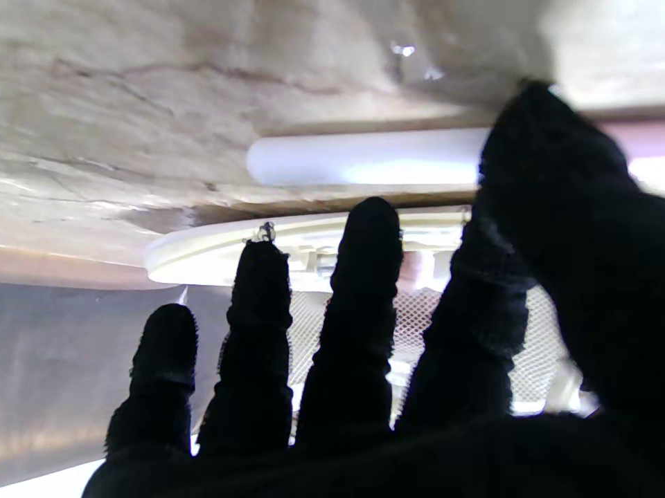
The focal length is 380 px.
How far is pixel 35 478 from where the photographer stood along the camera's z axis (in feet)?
1.132

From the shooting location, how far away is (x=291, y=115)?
0.085 meters

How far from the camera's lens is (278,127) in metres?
0.091

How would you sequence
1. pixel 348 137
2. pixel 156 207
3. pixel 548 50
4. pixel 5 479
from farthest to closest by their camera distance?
pixel 5 479
pixel 156 207
pixel 348 137
pixel 548 50

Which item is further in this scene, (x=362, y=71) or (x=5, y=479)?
(x=5, y=479)

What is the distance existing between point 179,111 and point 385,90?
1.83 inches

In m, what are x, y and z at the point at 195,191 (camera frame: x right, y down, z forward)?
(-0.053, -0.022, 0.142)

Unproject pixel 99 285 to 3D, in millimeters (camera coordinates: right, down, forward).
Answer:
(-277, 43, 430)

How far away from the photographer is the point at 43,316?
14.78 inches

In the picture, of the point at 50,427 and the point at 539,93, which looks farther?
the point at 50,427

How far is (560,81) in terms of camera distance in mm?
70

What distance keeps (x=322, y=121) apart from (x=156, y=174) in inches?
2.76

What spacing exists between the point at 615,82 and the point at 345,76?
0.047 metres

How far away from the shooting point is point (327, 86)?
2.89 inches

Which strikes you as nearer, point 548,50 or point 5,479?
point 548,50

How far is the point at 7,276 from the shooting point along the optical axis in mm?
348

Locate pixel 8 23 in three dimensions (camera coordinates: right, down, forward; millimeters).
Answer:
(-54, -38, 58)

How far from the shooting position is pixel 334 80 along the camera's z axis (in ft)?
0.234

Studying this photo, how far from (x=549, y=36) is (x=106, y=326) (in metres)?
0.498

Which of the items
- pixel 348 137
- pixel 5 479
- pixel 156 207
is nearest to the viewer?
pixel 348 137

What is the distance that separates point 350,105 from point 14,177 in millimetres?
136

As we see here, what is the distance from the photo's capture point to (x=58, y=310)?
390 millimetres
